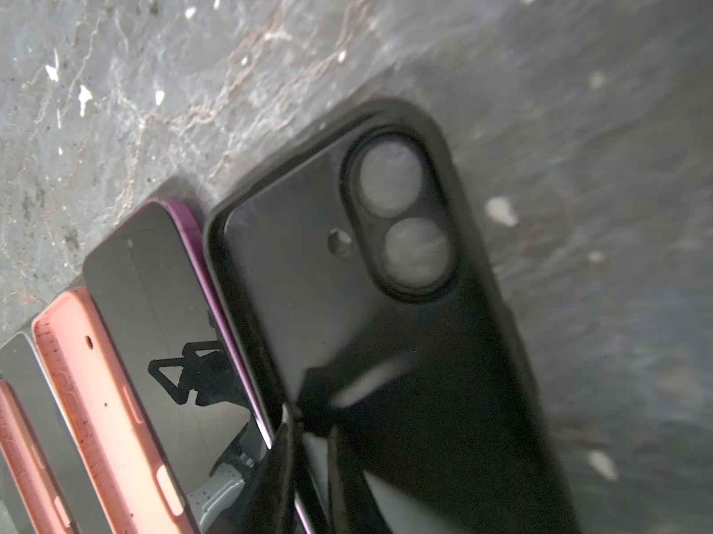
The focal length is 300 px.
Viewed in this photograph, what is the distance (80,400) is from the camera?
0.468 ft

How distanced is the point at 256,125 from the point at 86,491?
0.228 metres

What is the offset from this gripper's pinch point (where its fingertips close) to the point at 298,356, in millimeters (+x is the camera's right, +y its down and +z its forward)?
(-4, -24, 1)

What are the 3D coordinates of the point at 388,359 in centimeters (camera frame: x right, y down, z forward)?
(0.8, 2.4, 8.4)

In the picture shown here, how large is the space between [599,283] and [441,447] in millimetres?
52

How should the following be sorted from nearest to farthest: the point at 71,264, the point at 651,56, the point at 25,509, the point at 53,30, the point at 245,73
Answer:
1. the point at 651,56
2. the point at 245,73
3. the point at 53,30
4. the point at 71,264
5. the point at 25,509

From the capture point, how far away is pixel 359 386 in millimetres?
89

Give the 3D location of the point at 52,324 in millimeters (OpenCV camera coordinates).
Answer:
(-163, 29, 137)

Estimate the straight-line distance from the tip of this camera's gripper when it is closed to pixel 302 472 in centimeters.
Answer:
1.6

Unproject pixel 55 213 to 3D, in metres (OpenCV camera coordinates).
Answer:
(-0.152, -0.026, 0.130)

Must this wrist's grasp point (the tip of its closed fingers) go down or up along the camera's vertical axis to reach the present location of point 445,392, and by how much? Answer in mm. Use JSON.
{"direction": "up", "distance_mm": 21}

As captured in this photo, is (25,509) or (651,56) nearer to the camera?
(651,56)

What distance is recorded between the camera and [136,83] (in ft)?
0.319

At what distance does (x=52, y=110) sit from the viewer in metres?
0.116

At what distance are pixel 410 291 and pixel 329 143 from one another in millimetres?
41

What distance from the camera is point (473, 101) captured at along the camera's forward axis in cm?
6.8

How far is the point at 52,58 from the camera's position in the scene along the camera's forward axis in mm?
110

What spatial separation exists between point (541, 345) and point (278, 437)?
0.069 m

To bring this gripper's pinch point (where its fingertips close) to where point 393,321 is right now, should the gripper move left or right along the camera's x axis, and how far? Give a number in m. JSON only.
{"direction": "right", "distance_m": 0.025}

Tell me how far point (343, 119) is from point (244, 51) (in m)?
0.037

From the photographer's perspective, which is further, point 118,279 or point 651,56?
point 118,279

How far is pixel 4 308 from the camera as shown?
172 mm

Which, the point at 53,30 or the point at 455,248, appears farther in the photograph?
the point at 53,30

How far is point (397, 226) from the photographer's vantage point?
78mm

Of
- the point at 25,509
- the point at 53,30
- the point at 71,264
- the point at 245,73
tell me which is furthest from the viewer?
the point at 25,509

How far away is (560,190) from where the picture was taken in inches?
2.64
